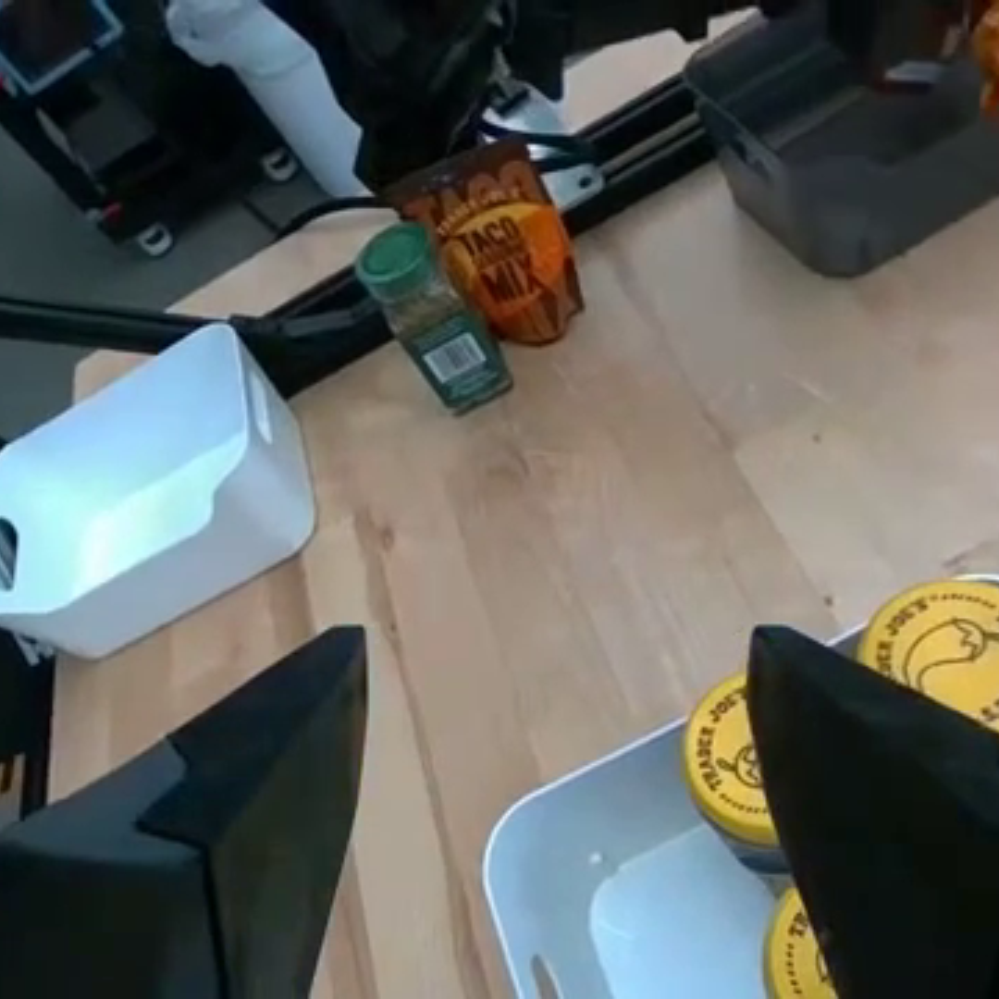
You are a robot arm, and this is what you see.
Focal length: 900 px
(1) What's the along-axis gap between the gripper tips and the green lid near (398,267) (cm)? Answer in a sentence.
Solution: Along where the gripper points, the separation between its tips and the green lid near (398,267) is 36.7 cm.
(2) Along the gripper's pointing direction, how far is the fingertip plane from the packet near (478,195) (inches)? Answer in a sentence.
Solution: Ignoring sideways offset, the packet near (478,195) is ahead of the fingertips along the tool axis by 15.7 in.
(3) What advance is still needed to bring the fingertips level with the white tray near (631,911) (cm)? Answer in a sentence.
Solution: Moving straight along its axis, the tool tip reaches the level of the white tray near (631,911) after 16.8 cm.
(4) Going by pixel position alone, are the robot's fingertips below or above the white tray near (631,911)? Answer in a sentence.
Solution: The robot's fingertips appear above the white tray near (631,911) in the shot.
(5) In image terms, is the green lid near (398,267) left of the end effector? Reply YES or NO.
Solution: YES
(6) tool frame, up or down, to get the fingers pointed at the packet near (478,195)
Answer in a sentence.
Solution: In gripper coordinates, the vertical direction toward the packet near (478,195) is up.
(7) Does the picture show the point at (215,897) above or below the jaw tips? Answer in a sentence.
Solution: In the picture, the point at (215,897) is below the jaw tips.
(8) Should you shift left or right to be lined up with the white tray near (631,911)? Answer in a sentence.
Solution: From the hand's current position, the white tray near (631,911) is to the right.
